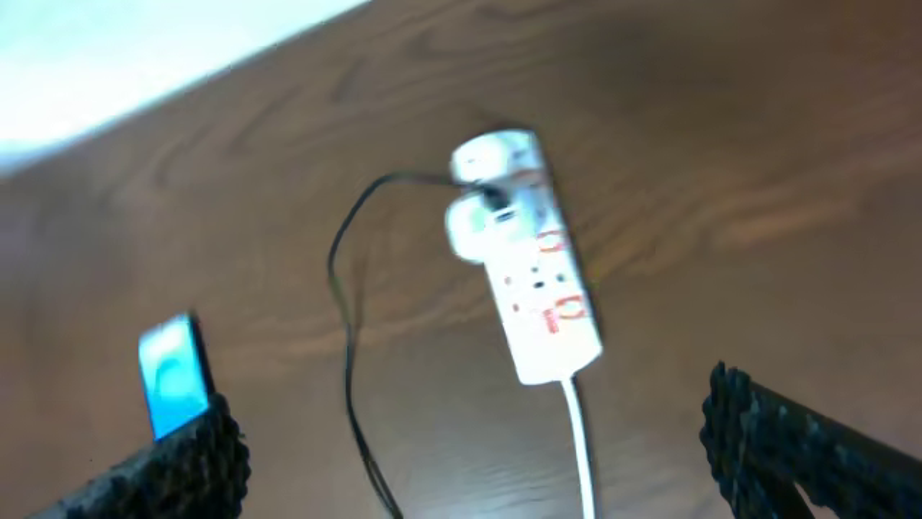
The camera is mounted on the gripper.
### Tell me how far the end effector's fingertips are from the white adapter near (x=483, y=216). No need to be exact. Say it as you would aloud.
Two hundred sixty-two millimetres.

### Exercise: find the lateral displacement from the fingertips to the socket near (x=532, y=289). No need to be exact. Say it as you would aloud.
Fifty-seven millimetres to the right.

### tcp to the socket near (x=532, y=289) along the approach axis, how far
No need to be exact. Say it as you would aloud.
Two hundred forty-seven millimetres.

